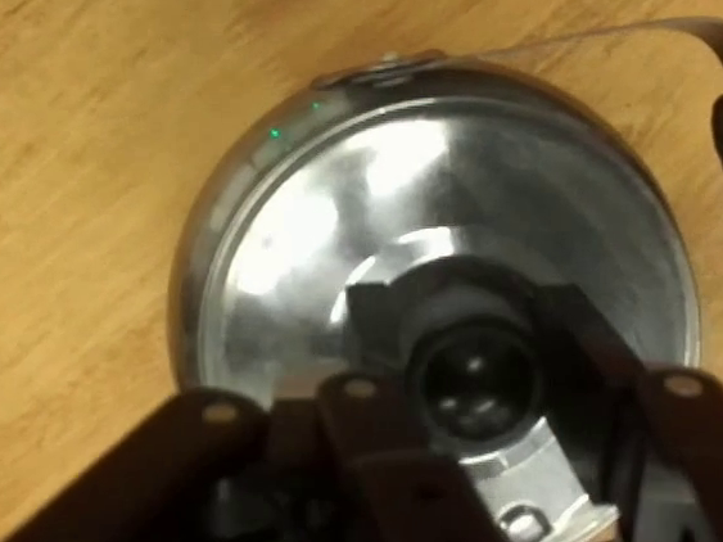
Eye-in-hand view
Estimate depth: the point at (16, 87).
Approximately 233 mm
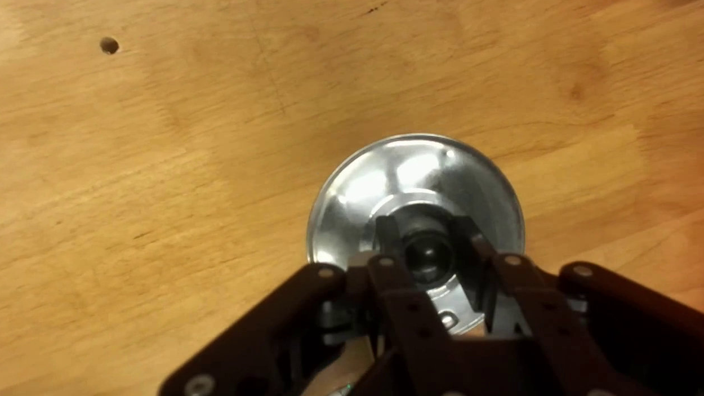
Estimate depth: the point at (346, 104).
Approximately 248 mm
